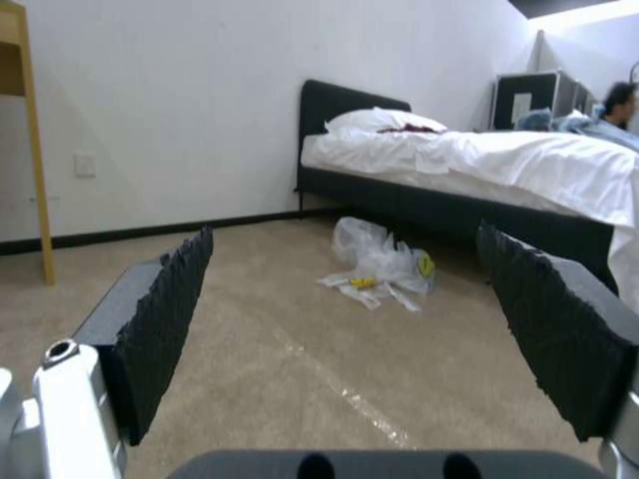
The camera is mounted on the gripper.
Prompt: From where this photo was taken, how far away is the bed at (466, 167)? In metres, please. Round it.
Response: 1.58

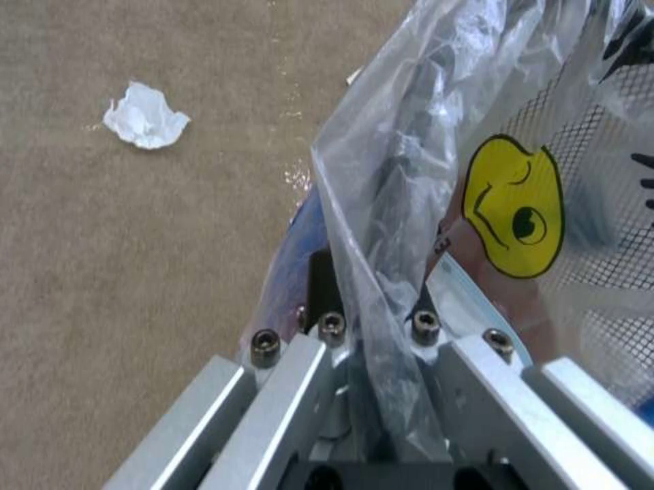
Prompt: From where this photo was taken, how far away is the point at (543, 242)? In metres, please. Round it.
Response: 0.19

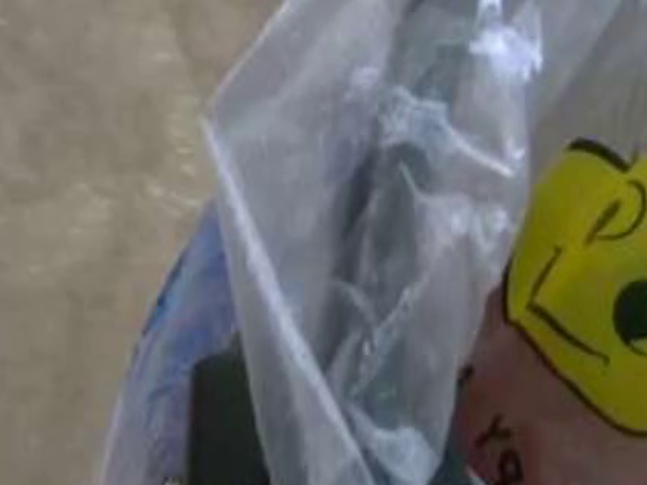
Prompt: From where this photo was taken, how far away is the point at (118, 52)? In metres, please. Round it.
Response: 0.57

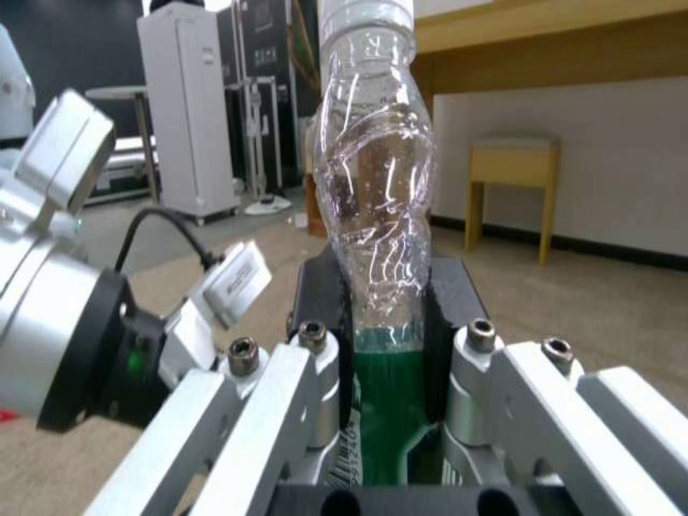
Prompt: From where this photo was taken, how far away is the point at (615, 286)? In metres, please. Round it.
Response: 1.30

